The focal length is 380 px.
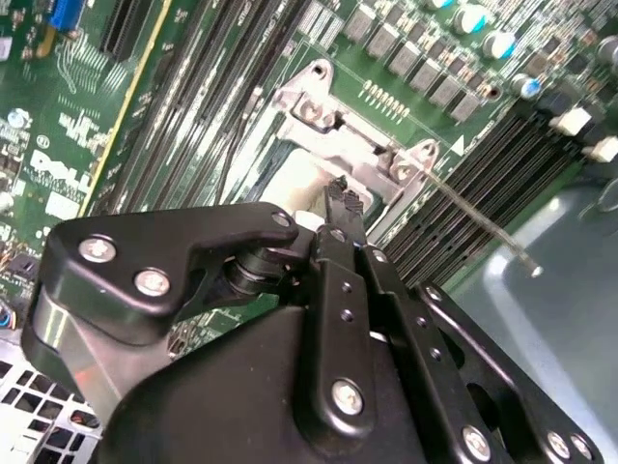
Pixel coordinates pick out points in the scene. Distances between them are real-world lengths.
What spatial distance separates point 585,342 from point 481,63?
0.110 meters

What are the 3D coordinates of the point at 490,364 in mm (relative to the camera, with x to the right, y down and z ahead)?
(47, 35, 99)

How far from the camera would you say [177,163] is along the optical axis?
0.534ft

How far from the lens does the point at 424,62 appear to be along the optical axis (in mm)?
138

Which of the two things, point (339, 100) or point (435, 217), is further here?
point (435, 217)

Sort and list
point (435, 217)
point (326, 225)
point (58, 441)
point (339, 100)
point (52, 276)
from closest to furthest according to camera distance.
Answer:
point (52, 276), point (326, 225), point (339, 100), point (435, 217), point (58, 441)

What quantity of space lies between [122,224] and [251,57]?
0.301 feet

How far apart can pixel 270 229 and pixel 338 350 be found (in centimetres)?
4.5

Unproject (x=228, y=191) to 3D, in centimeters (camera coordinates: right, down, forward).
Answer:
(-3.5, -1.7, 17.0)

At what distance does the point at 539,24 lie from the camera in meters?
0.137

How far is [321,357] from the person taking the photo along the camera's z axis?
69 millimetres

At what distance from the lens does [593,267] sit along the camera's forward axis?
0.147 metres

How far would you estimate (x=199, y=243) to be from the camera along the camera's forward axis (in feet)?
0.283

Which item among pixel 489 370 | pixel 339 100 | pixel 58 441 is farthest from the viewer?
pixel 58 441

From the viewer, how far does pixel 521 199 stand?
0.170 metres

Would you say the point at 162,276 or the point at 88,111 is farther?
the point at 88,111

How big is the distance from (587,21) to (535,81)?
26 millimetres

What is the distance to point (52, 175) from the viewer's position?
0.168 m

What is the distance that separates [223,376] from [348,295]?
0.037 m

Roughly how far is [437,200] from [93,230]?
0.142 metres

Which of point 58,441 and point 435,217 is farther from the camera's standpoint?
point 58,441

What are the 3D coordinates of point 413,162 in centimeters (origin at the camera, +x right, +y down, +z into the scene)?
(4.4, -2.8, 15.9)

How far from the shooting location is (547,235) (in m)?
0.174
